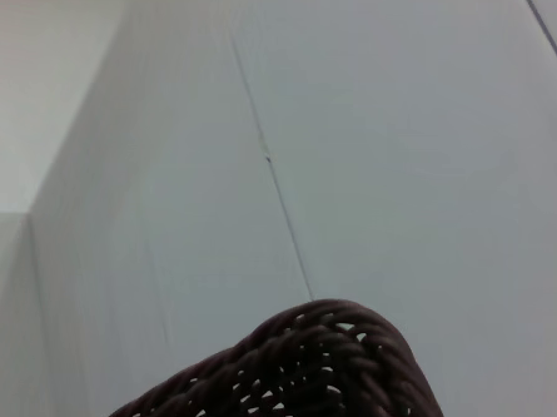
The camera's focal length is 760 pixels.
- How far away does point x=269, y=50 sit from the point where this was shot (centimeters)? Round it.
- about 96 centimeters
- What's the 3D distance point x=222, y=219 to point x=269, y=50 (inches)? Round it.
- about 9 inches
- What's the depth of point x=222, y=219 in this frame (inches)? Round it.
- about 39 inches
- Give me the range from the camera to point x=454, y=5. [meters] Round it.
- about 0.72 meters
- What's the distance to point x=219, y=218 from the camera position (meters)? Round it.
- about 1.01 meters
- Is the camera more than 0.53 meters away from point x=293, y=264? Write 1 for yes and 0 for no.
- 1
